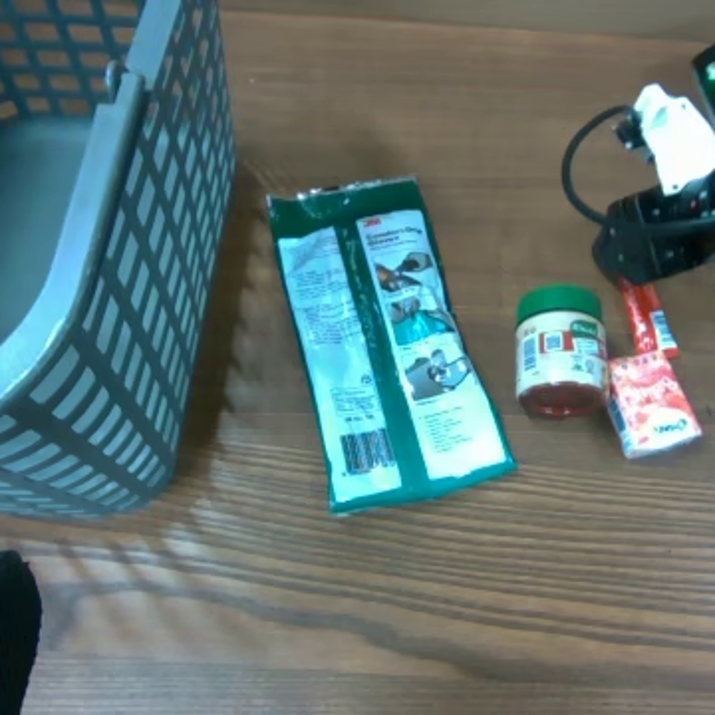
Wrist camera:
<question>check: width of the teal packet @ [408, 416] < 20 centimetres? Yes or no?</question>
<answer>Yes</answer>
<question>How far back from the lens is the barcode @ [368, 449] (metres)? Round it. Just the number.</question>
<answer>0.47</answer>
